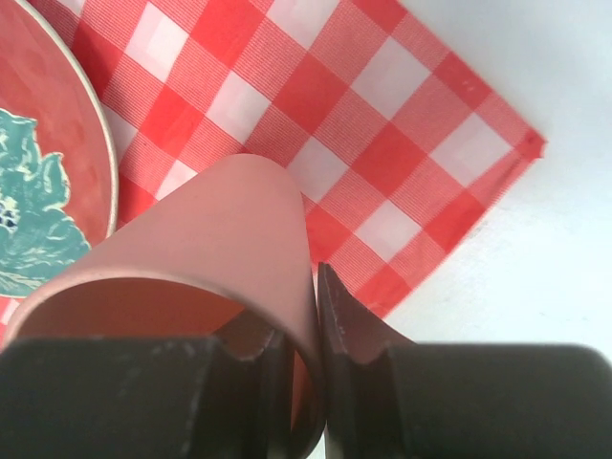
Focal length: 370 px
In camera coordinates, the point at (472,341) has a depth of 0.252 m.
The picture puts the point at (195,322) at a depth of 0.150 m.
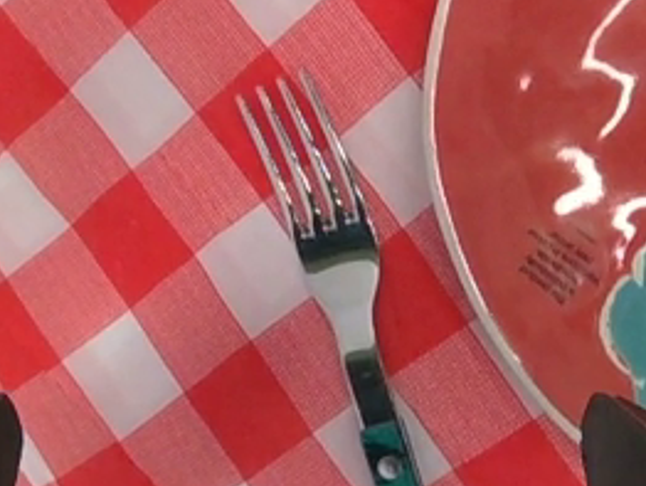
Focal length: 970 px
In camera coordinates, the point at (538,60) has a depth of 0.248 m.
The picture puts the point at (329,469) at a depth of 0.280 m.
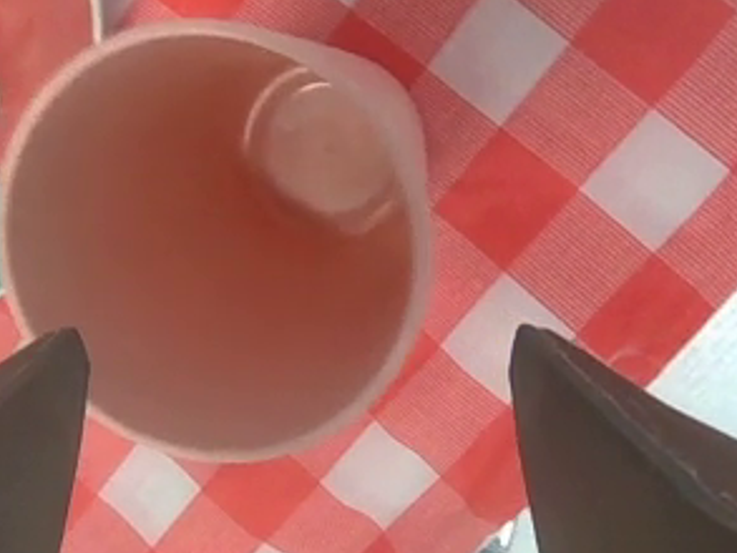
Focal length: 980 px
In camera coordinates, the point at (713,295) has a depth of 0.290 m.
The picture puts the point at (677,267) at a depth of 0.291 m.
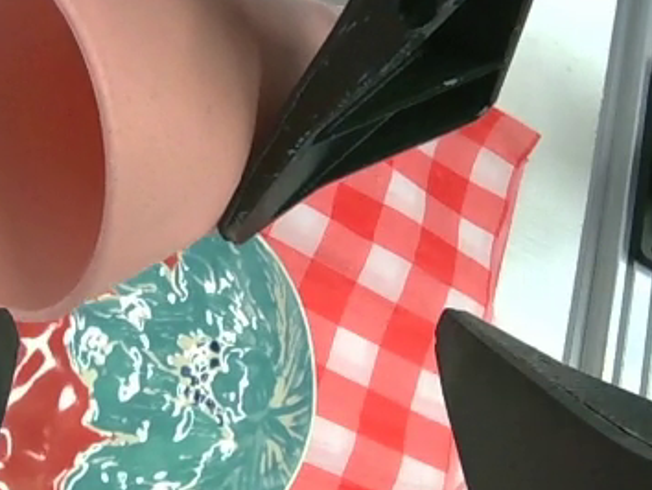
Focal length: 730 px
In camera coordinates, the point at (409,175) has a depth of 0.497 m.
The picture puts the point at (236,56) at a depth of 0.169 m.
